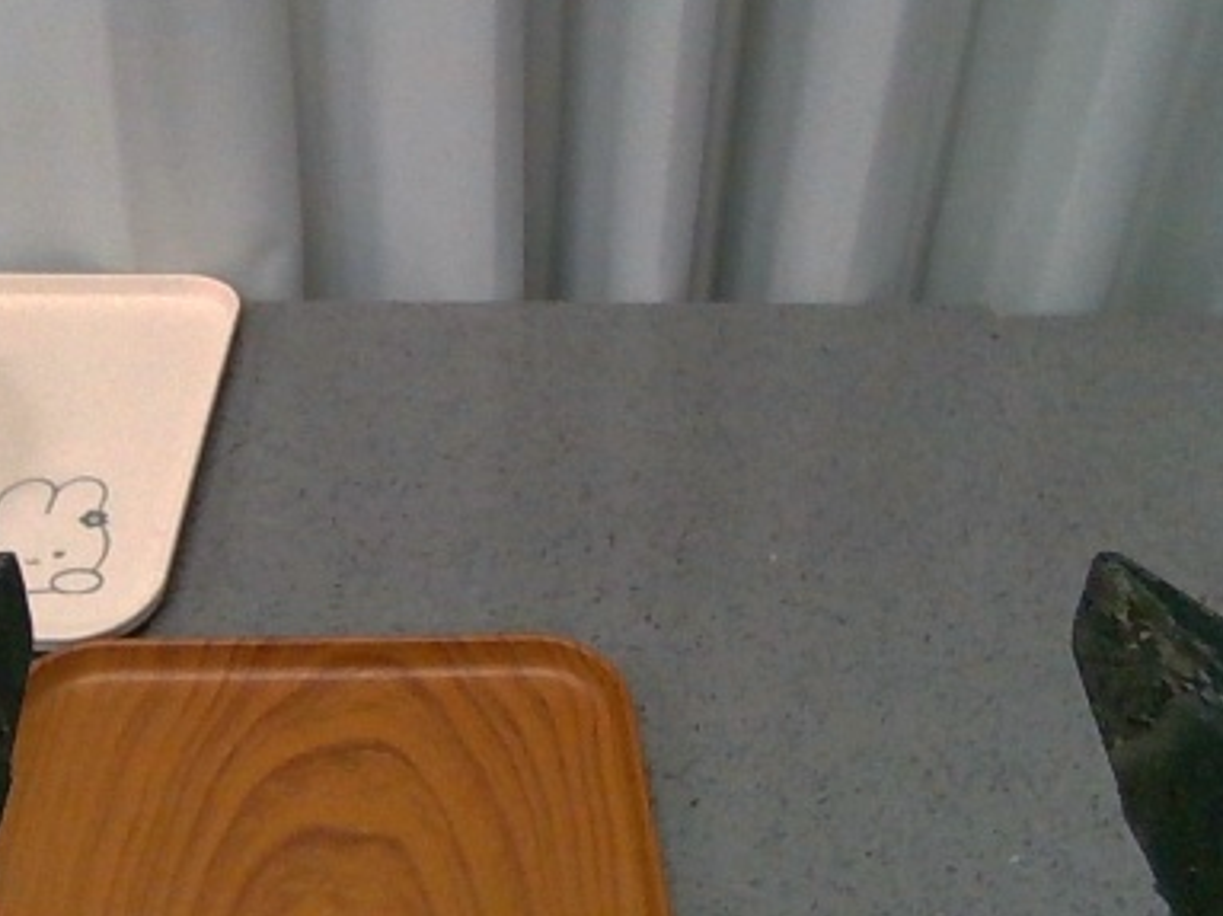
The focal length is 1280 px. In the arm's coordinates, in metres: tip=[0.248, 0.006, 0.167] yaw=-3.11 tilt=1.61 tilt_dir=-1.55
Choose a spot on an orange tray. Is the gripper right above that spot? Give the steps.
Orange tray: pixel (346, 844)
Where the gripper would land: below the image
Gap right in the image ≈ -0.040 m
Gap up in the image ≈ 0.197 m
Image right, in the arm's axes = (cos(yaw), sin(yaw)) = (cos(-3.11), sin(-3.11)) = (-1.000, -0.032)
Image up, in the arm's axes = (-sin(yaw), cos(yaw)) = (0.032, -1.000)
Move = gap right · image right + gap up · image up = -0.040 · (-1.000, -0.032) + 0.197 · (0.032, -1.000) = (0.046, -0.196) m
Target = tip + move = (0.248, 0.006) + (0.046, -0.196) = (0.294, -0.190) m
Distance to move = √(0.046² + (-0.196)²) = 0.201 m
Lined up (within 0.02 m)? 0.201 ≥ 0.02, so no
